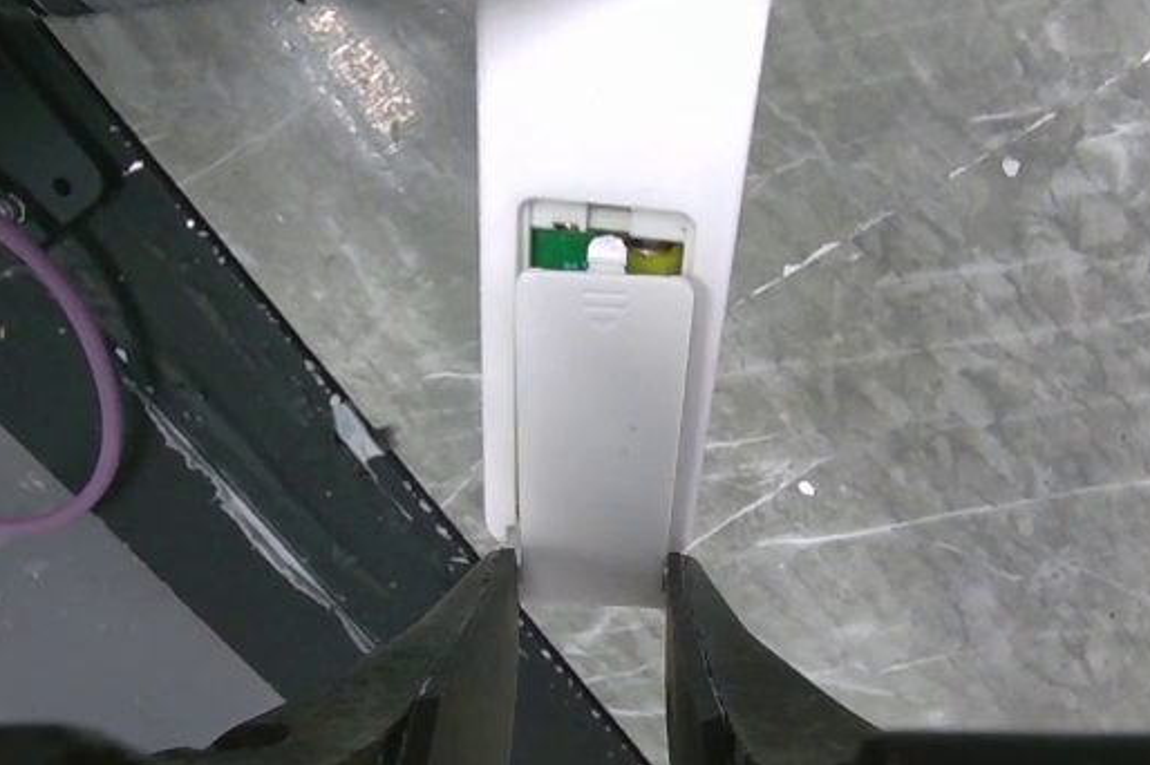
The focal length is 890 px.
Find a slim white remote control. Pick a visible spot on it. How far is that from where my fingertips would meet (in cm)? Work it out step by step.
Where the fingertips would meet: at (589, 569), depth ≈ 14.9 cm
Slim white remote control: at (616, 83), depth ≈ 11.0 cm
Ahead = object depth − fingertip depth = 11.0 − 14.9 = -3.9 cm
Right of the fingertips ≈ 0.5 cm
Down from the fingertips ≈ -6.6 cm
Total distance = √(ahead² + right² + down²) = √((-3.9)² + 0.5² + (-6.6)²) = 7.7 cm
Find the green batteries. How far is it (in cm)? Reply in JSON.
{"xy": [649, 258], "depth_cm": 12.3}
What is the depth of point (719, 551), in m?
0.381
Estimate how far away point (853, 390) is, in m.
0.350
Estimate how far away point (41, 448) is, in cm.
35.0
